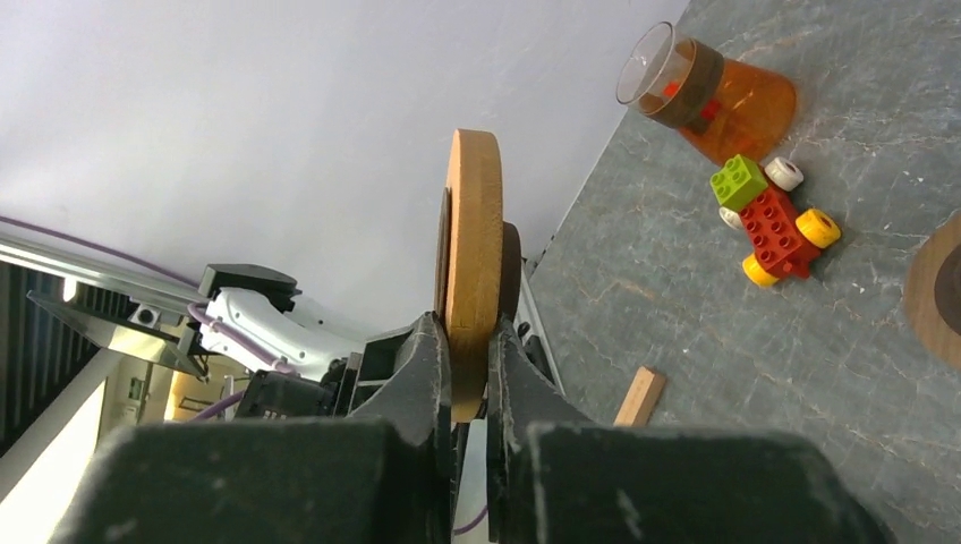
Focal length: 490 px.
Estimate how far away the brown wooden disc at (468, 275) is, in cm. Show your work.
Real span ≈ 1.4 cm
Edge pixels: (446, 275), (500, 276)
Span in the image = √((500 - 446)² + (276 - 275)²) = 54 px
Depth = focal length × real span / span in the image = 490 × 1.4 / 54 = 12.7 cm
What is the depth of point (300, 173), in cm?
78.5
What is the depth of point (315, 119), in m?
0.74
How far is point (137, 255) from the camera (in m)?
0.83
